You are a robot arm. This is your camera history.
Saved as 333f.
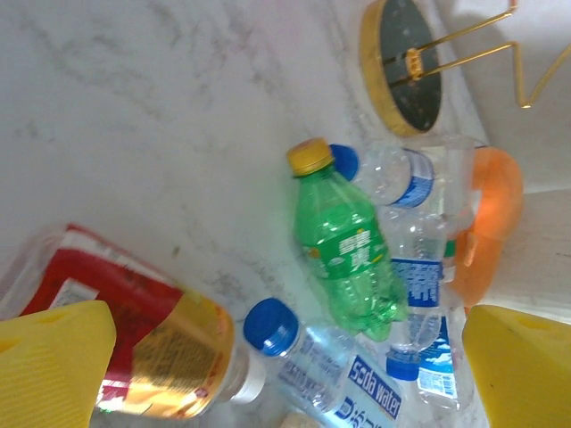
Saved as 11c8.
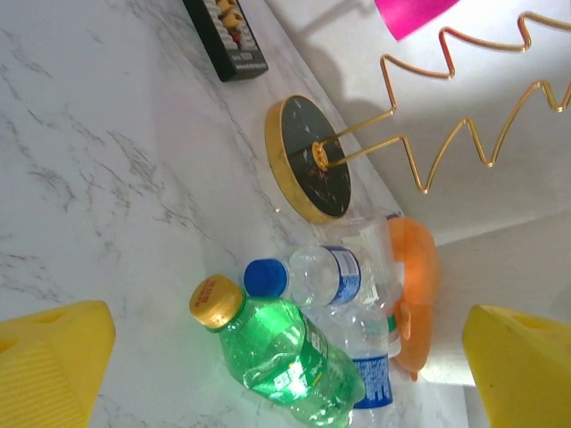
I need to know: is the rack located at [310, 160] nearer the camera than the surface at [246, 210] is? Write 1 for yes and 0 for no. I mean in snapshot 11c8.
0
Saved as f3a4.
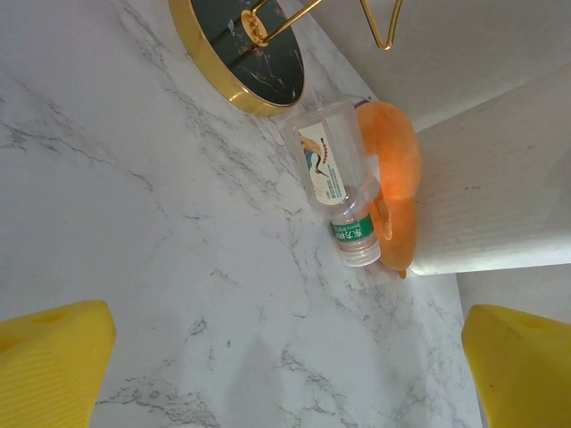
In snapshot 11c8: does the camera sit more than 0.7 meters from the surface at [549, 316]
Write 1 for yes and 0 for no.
0
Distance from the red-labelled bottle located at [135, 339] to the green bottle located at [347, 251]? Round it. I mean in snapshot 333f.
The Euclidean distance from the green bottle located at [347, 251] to the red-labelled bottle located at [135, 339] measures 0.15 meters.
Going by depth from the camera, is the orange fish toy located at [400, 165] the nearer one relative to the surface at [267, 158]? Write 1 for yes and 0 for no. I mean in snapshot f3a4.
0
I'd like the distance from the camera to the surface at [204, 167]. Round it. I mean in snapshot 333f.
The surface at [204, 167] sits 0.22 meters from the camera.
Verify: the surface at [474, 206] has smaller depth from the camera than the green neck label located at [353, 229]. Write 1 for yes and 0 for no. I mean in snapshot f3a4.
0
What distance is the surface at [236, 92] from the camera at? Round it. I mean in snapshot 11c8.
The camera sees the surface at [236, 92] at a depth of 0.34 meters.
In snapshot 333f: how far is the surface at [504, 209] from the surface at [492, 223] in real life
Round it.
In the real scene, the surface at [492, 223] and the surface at [504, 209] are separated by 0.02 meters, point to point.
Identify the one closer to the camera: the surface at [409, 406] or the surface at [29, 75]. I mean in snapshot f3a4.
For the surface at [409, 406] versus the surface at [29, 75], closer to the camera is the surface at [29, 75].
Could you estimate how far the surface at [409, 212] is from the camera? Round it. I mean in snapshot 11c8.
The surface at [409, 212] appears at a camera distance of 0.73 meters.
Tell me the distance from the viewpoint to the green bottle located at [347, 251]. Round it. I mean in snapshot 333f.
In camera coordinates, the green bottle located at [347, 251] has a depth of 0.24 meters.
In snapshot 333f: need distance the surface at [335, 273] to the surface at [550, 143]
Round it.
The straight-line distance between the surface at [335, 273] and the surface at [550, 143] is 0.57 meters.
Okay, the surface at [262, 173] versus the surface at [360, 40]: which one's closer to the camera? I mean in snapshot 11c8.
Checking the surface at [262, 173] against the surface at [360, 40], the one with less depth is the surface at [262, 173].
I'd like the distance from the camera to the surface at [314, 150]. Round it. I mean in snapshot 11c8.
The camera sees the surface at [314, 150] at a depth of 0.40 meters.
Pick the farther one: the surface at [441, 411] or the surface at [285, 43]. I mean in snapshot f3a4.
Of the two, the surface at [441, 411] and the surface at [285, 43], the farther is the surface at [441, 411].
